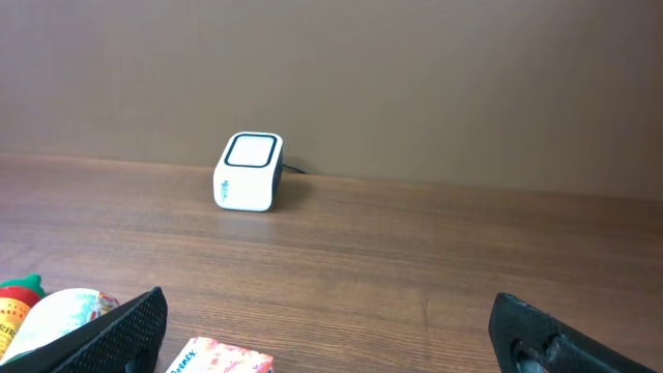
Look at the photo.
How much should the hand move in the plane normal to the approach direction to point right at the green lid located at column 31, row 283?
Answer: Left 27.7 cm, down 14.0 cm
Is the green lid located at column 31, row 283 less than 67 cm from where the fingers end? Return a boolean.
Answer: True
